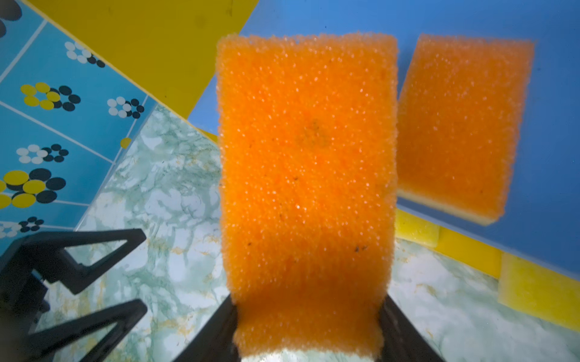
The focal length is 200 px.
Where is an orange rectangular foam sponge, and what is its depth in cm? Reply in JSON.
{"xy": [307, 92], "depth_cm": 7.2}
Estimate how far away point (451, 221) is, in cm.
13.1
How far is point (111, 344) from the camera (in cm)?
14.3
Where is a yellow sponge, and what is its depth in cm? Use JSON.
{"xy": [536, 290], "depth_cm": 19.1}
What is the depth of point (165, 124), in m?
0.441
